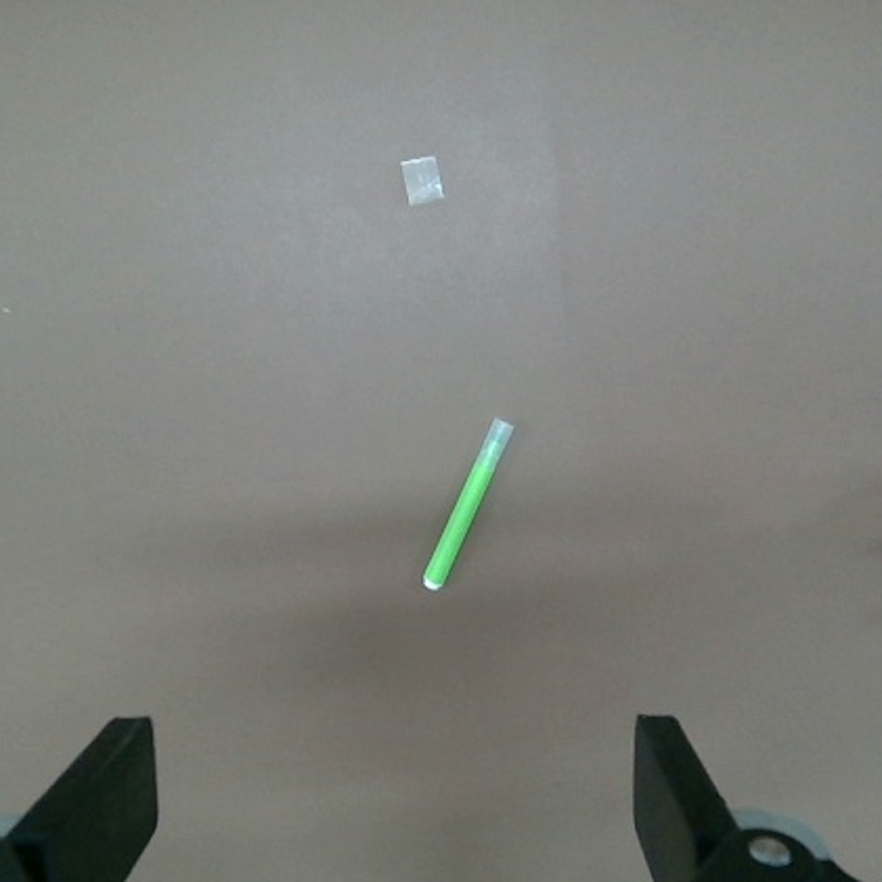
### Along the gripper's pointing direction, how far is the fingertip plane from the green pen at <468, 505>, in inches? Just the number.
16.3

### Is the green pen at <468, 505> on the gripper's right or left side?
right

